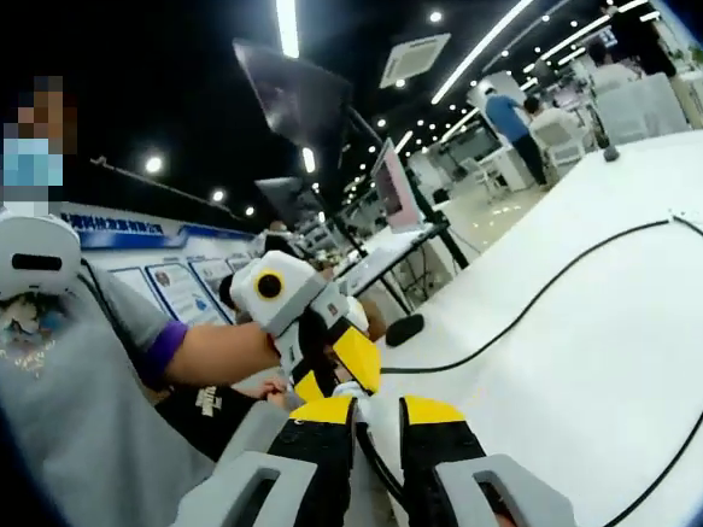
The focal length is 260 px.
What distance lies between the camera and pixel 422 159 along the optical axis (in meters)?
4.84

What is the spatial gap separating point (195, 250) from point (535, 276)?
2.98m

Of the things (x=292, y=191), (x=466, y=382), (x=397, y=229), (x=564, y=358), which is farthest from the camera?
(x=292, y=191)

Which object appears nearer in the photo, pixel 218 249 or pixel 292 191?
pixel 292 191

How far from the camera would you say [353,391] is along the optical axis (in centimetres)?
13.2

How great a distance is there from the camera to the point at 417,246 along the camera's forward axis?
0.59m

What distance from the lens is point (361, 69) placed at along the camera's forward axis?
103.37 inches

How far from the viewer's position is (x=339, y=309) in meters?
0.21

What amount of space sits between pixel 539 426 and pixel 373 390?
0.19 m

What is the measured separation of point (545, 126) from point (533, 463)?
2739mm

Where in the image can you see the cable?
(546, 290)

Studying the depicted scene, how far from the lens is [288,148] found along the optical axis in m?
3.48

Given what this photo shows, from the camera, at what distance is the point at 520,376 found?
23.5 cm

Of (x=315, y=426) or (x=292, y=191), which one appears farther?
(x=292, y=191)

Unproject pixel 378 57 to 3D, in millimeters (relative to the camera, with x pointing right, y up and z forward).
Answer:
(278, 2614, 2442)

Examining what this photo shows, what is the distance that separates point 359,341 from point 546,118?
9.000 feet

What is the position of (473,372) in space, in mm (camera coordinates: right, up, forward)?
(169, -151, 305)

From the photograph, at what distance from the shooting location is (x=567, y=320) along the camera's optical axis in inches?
9.51
